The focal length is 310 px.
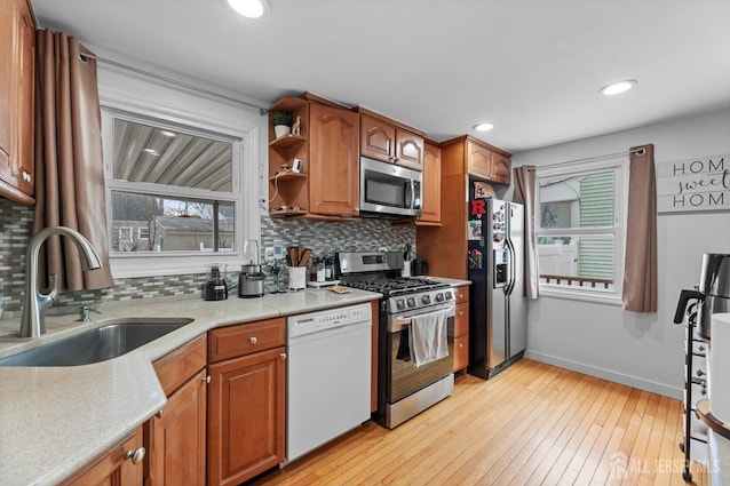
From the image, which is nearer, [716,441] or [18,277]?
[716,441]

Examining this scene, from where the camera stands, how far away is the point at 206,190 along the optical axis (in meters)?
2.09

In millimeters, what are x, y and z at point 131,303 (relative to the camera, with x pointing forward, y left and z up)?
(1756, 1342, -348)

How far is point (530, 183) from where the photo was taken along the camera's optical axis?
3285mm

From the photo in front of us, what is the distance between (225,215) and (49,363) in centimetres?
125

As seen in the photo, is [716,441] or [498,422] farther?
[498,422]

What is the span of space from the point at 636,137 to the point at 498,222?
137 cm

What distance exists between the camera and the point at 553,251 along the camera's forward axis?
331 cm

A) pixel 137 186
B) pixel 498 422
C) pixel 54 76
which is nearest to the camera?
pixel 54 76

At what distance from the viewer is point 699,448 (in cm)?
172

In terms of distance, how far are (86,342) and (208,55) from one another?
1.57 meters

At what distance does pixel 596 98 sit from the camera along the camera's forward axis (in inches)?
85.4

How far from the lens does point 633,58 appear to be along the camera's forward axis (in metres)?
1.69

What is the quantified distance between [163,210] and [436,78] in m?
1.94

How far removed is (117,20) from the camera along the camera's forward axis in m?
1.44

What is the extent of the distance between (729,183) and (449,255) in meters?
2.11

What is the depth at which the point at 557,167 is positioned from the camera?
318 centimetres

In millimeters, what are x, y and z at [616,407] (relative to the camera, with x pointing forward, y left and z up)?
(2398, -1968, -1291)

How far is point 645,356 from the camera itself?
105 inches

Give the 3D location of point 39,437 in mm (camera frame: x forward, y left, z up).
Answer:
(573, 609, -364)

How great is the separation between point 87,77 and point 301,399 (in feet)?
6.63

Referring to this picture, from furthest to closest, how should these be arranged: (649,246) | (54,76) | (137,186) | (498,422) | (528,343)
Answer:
(528,343), (649,246), (498,422), (137,186), (54,76)

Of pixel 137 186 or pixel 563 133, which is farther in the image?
pixel 563 133
